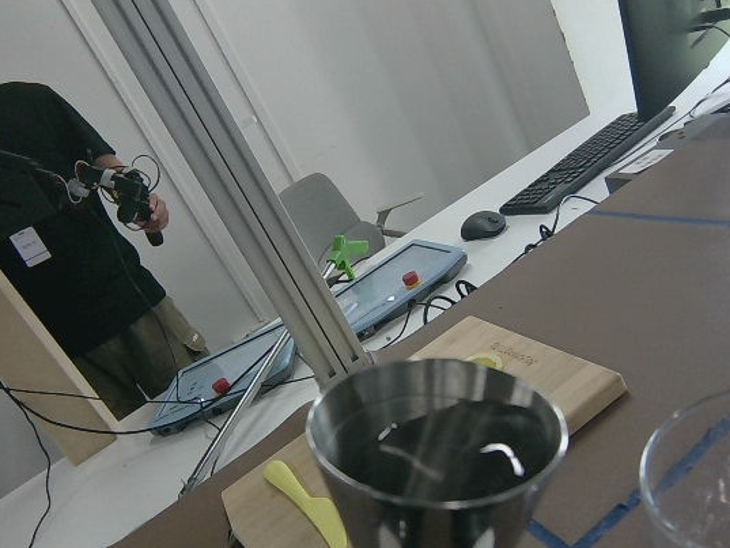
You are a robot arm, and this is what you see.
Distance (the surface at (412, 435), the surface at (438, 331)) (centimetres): 55
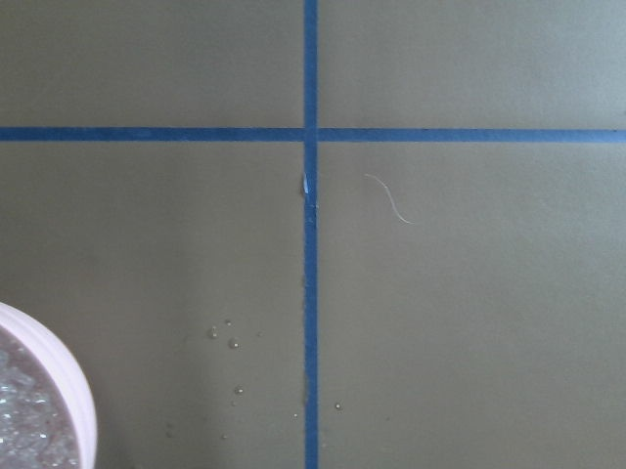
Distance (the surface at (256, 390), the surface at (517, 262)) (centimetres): 23
